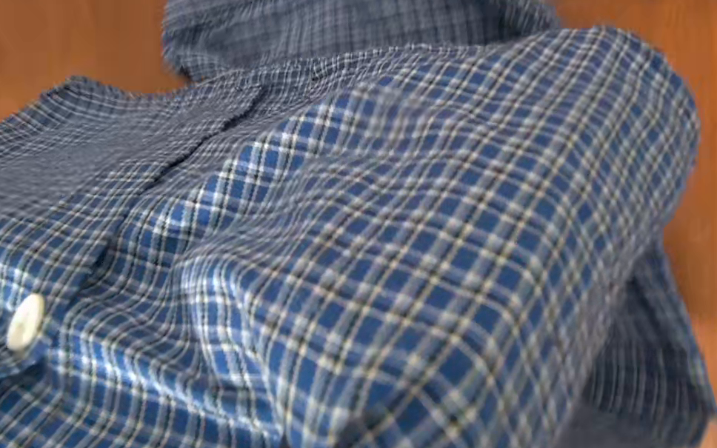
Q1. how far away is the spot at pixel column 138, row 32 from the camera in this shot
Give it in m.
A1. approx. 0.304 m

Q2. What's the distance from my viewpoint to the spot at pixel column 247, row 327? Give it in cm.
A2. approx. 10.2 cm

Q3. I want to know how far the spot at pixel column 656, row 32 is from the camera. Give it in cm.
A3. approx. 20.9 cm

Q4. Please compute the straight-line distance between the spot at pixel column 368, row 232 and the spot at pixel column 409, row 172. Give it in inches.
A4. approx. 0.7 in

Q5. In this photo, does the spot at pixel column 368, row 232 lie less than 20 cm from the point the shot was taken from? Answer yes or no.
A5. yes

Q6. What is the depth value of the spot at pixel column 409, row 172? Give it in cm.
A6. approx. 11.6 cm

